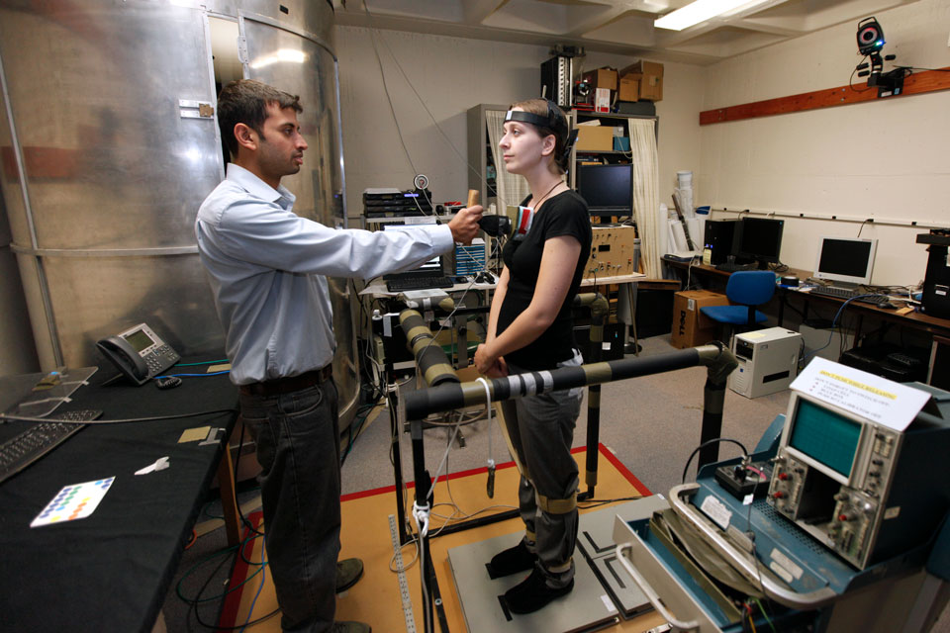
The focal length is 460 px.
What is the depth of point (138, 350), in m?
1.876
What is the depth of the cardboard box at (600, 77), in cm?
452.3
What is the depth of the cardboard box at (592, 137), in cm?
452.0
